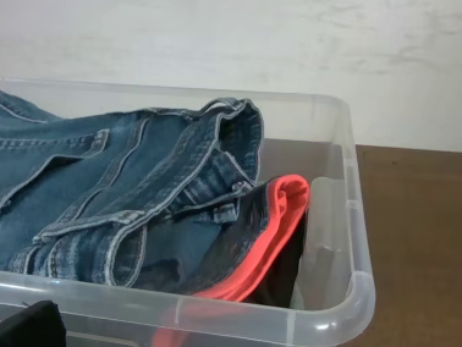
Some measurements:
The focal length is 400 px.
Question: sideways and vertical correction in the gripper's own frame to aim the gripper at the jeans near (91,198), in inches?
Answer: left 4.1; down 1.9

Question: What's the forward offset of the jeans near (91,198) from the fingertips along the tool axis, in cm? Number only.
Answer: 15.5

